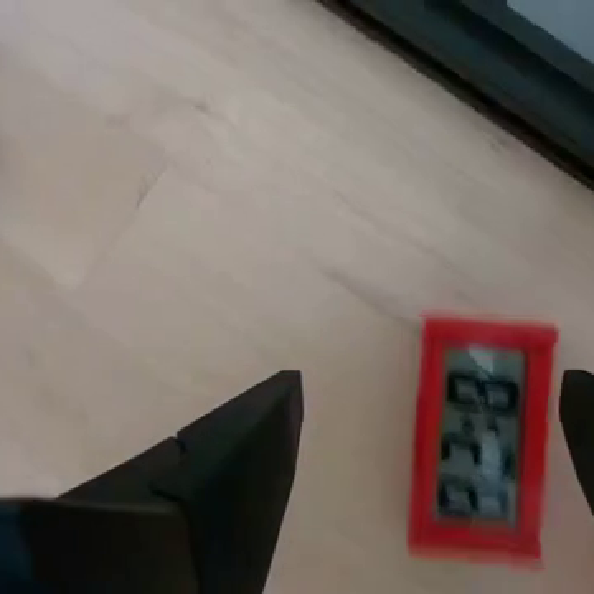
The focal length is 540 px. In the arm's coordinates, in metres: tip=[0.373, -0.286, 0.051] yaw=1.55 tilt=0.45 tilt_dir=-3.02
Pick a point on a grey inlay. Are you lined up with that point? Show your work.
Grey inlay: at (484, 438)
Going straight down, the gripper lands at: (428, 384)
Error right in the image: about 0.014 m
Error up in the image: about -0.014 m
Image right, in the arm's axes = (cos(yaw), sin(yaw)) = (cos(1.55), sin(1.55)) = (0.021, 1.000)
Image up, in the arm's axes = (-sin(yaw), cos(yaw)) = (-1.000, 0.021)
Move = error right * image right + error up * image up = 0.014 * (0.021, 1.000) + (-0.014) * (-1.000, 0.021) = (0.014, 0.014) m
Goal = tip + move = (0.373, -0.286) + (0.014, 0.014) = (0.387, -0.272) m
Distance to move = sqrt(0.014^2 + 0.014^2) = 0.01980 m
Lined up (within 0.02 m)? 0.01980 < 0.02, so yes
